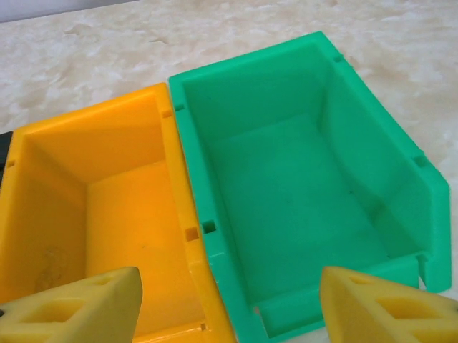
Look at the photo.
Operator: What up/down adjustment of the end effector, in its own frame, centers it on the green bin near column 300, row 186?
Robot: 35 mm down
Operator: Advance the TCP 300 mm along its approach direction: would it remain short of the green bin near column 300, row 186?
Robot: no
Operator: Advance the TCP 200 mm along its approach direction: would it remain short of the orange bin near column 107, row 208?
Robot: no
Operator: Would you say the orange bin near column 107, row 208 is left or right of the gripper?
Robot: left
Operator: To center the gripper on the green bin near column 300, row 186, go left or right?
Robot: right
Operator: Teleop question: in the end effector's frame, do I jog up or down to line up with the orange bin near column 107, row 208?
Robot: down
